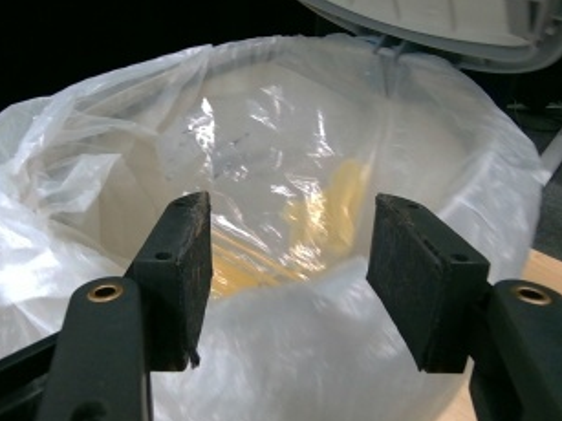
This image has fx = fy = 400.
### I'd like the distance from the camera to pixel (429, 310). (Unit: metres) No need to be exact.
0.08

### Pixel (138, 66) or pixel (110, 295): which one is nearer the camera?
pixel (110, 295)

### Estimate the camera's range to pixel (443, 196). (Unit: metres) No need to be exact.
0.16

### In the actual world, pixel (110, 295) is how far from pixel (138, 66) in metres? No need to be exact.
0.19

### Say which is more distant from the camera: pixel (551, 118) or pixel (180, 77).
pixel (551, 118)

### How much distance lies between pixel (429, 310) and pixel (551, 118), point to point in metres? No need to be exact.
1.93

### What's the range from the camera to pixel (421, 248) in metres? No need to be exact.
0.08

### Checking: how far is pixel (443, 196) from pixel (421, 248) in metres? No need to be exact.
0.09

